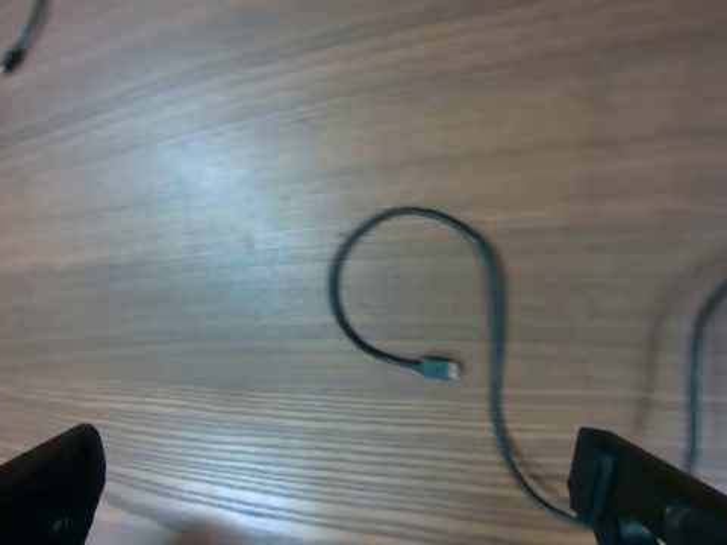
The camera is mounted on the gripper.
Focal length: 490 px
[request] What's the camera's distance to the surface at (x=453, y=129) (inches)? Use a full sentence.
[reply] In this image, the depth of the surface at (x=453, y=129) is roughly 14.2in.
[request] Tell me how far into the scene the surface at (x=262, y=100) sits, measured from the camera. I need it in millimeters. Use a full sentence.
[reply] The range from the camera to the surface at (x=262, y=100) is 406mm.
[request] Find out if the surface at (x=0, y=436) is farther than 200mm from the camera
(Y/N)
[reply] Y
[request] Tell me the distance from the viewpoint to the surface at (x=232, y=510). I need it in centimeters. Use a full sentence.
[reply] The distance between the lens and the surface at (x=232, y=510) is 44.9cm.
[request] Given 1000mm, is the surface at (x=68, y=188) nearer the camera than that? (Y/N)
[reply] Y
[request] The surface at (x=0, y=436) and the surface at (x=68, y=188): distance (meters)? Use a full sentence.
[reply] Going straight from the surface at (x=0, y=436) to the surface at (x=68, y=188) covers 0.301m.
